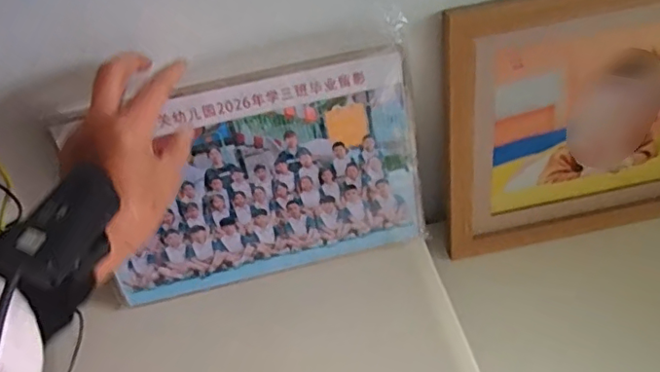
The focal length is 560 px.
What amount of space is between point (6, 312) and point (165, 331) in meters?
0.279

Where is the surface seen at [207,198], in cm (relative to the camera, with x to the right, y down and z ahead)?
(-11.1, 1.1, 51.1)

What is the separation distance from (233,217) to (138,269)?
0.104 meters

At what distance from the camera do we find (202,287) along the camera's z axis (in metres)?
0.554

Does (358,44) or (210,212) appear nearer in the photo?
(358,44)

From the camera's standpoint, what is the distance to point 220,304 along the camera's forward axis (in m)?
0.552

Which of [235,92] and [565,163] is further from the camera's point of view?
[565,163]

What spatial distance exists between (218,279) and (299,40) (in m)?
0.247

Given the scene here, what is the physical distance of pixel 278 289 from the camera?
0.555 metres

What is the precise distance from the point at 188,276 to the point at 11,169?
181 mm

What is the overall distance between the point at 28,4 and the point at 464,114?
1.189ft

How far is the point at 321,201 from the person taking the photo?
53.4 cm

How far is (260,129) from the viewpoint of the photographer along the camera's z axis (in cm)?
49.0

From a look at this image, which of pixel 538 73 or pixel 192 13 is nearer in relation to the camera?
pixel 192 13

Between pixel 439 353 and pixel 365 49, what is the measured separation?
26.7 centimetres

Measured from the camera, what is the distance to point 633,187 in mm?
611

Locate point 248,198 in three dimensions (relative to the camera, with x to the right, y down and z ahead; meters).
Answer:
(-0.075, 0.011, 0.519)

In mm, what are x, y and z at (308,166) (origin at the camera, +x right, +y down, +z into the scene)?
(-20, -18, 514)

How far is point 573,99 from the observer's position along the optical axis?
549 millimetres

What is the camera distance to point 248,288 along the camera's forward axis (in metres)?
0.558

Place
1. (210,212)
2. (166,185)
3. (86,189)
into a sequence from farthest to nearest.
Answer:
(210,212) > (166,185) > (86,189)

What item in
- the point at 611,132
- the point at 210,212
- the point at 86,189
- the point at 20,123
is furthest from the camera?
the point at 611,132

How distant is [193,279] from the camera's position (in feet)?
1.802
